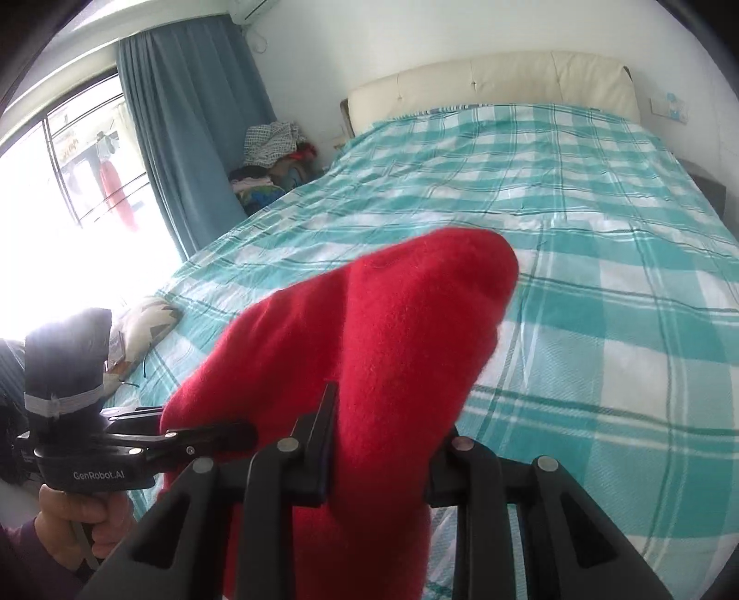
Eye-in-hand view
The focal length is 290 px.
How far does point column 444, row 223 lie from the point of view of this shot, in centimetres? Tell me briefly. Point column 444, row 223 is at a depth of 50.6 centimetres.
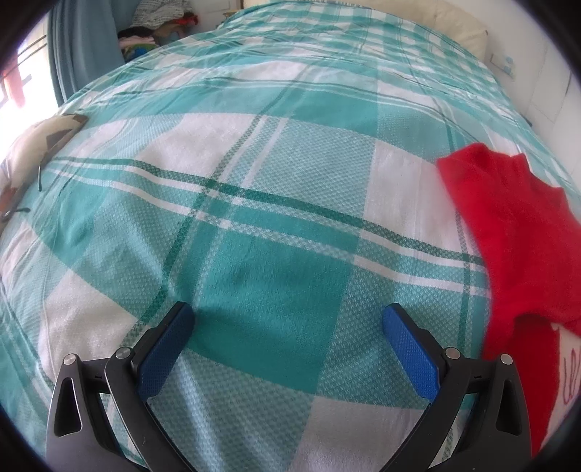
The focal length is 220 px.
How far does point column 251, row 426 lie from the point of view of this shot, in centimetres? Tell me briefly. Point column 251, row 426 is at a depth of 7.2 centimetres.
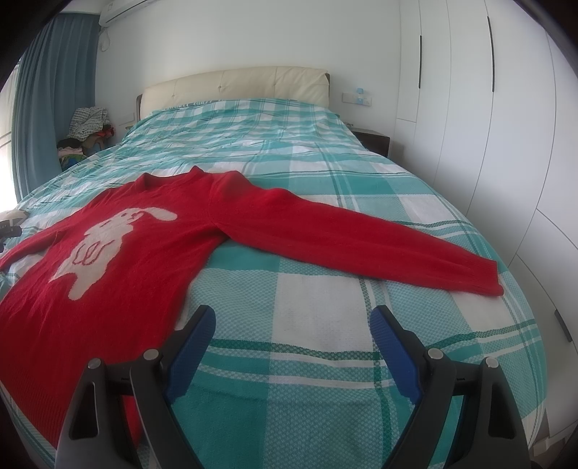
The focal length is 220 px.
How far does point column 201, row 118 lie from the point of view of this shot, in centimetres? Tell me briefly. Point column 201, row 118 is at a depth of 124.1 centimetres.
